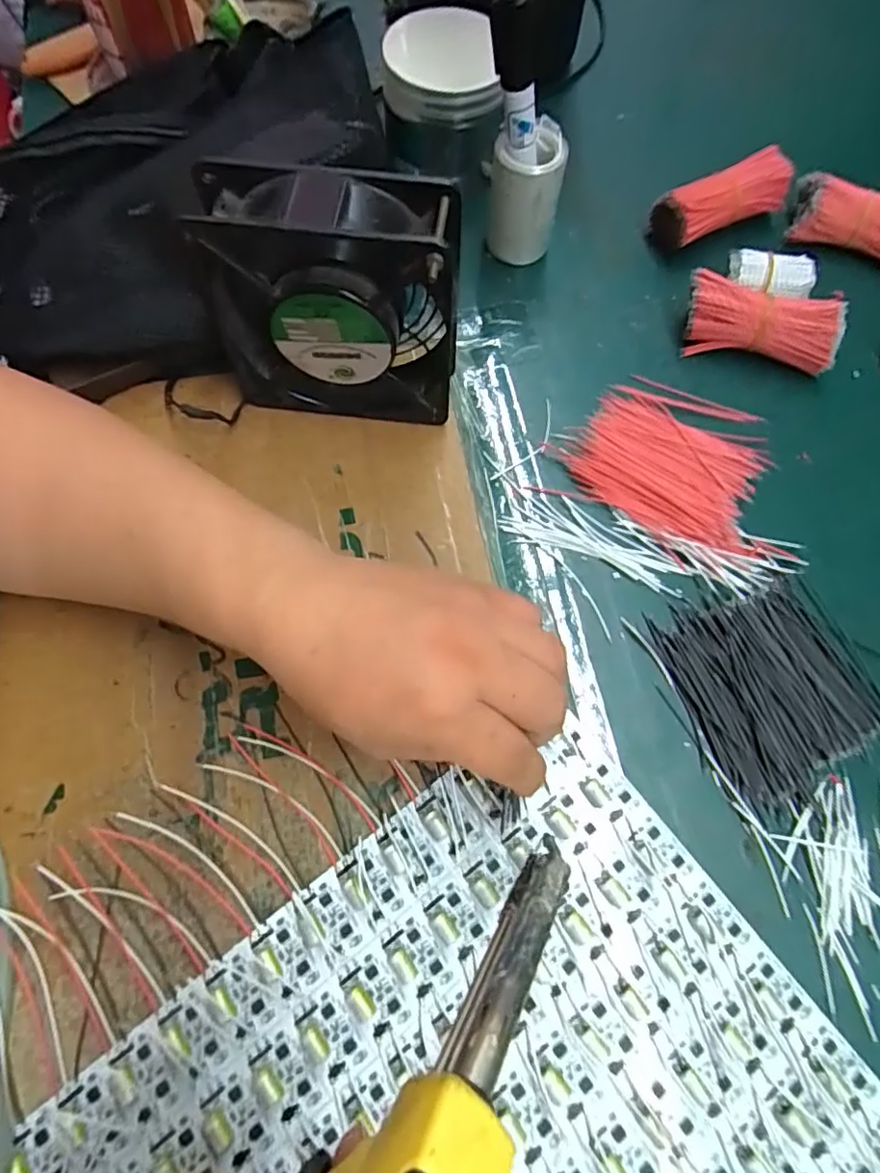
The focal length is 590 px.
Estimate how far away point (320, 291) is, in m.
0.278
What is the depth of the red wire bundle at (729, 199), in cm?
39.1
